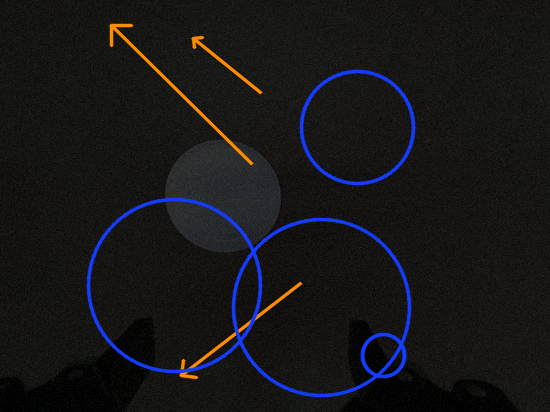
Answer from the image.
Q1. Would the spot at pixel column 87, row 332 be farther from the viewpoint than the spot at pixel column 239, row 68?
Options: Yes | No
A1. Yes

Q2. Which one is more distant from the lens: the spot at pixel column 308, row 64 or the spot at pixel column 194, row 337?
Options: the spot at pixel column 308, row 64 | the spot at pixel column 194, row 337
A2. the spot at pixel column 194, row 337

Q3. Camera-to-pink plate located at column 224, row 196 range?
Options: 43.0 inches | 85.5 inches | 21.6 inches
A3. 21.6 inches

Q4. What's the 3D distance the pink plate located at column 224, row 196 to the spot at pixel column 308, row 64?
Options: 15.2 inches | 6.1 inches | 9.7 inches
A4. 9.7 inches

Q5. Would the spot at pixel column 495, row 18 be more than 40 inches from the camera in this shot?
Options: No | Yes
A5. No

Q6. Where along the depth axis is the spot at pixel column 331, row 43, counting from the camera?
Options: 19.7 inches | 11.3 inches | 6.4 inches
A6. 19.7 inches

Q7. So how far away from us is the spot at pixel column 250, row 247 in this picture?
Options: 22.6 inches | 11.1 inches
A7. 22.6 inches

